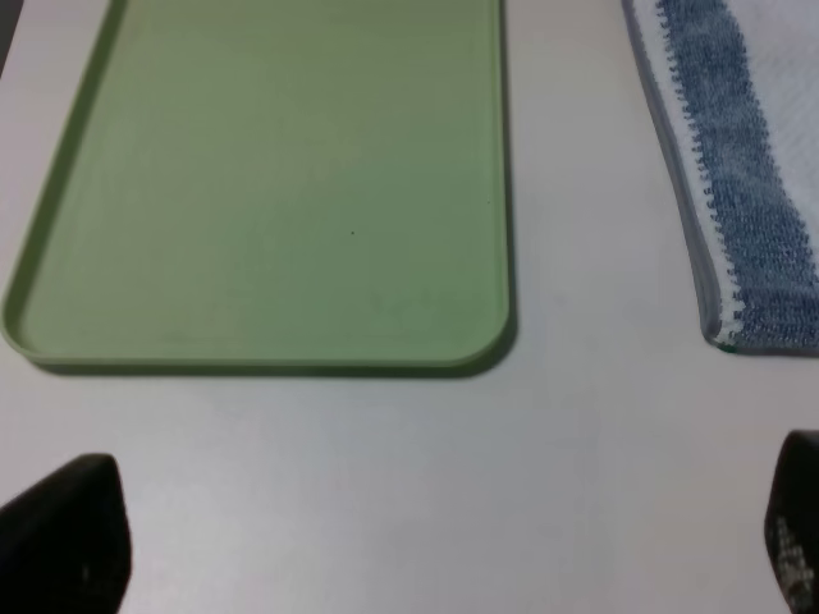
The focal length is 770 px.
How far left or right of the fingertips is the green tray @ column 274, row 192?
[A] left: 8.2 centimeters [B] right: 8.2 centimeters
-> [A] left: 8.2 centimeters
How far left or right of the fingertips is the towel @ column 730, row 67?
[A] left: 19.0 centimeters [B] right: 19.0 centimeters
-> [B] right: 19.0 centimeters
How far is it, along the gripper's heading, from the fingertips to the towel @ column 730, row 67?
[A] 39.5 centimeters [B] 82.2 centimeters
-> [A] 39.5 centimeters
